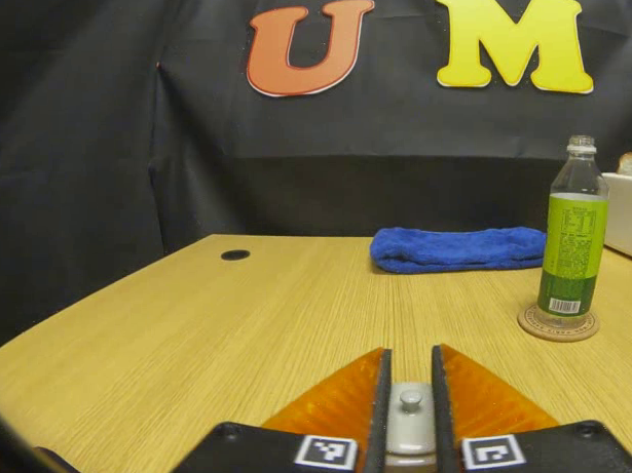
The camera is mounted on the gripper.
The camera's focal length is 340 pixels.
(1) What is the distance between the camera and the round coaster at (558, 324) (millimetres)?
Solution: 237 mm
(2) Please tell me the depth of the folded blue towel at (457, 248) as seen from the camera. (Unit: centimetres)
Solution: 47.0 cm
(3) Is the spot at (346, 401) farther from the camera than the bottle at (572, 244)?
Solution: no
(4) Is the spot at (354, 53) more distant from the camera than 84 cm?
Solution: no
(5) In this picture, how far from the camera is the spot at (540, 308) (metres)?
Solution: 0.255 m
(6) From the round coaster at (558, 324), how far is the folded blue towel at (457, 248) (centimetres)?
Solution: 24.6 cm
